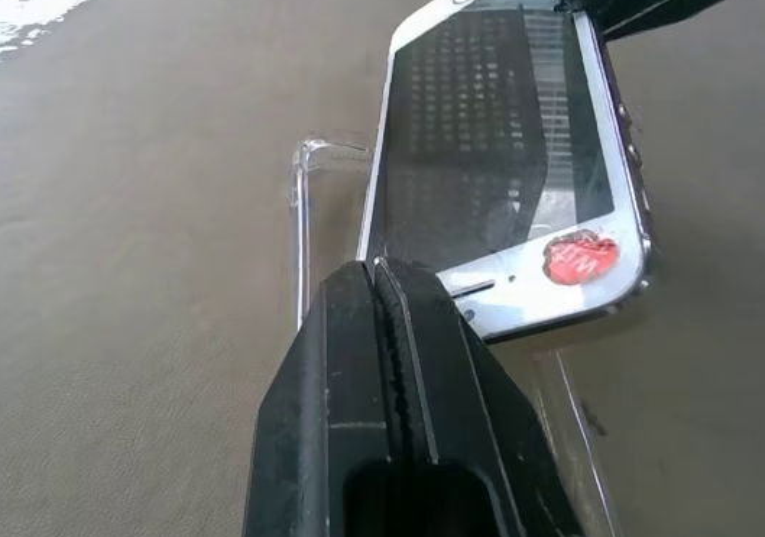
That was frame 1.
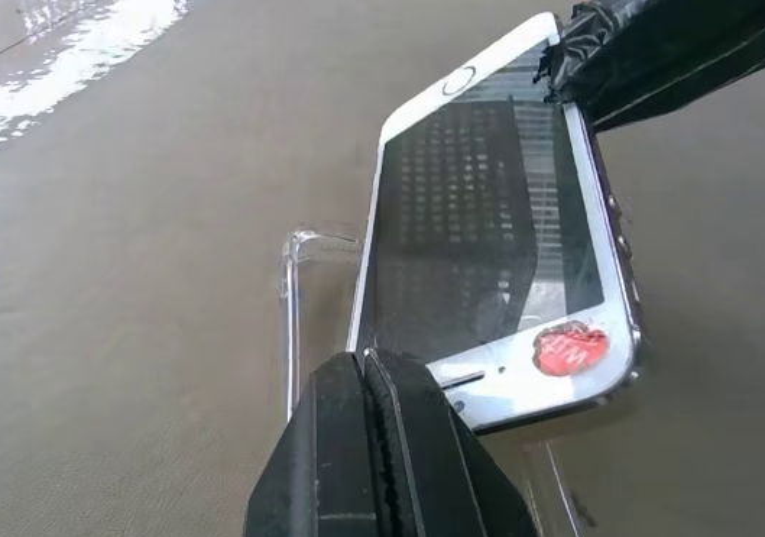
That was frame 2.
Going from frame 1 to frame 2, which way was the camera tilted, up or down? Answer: Up.
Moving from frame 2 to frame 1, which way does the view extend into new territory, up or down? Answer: Down.
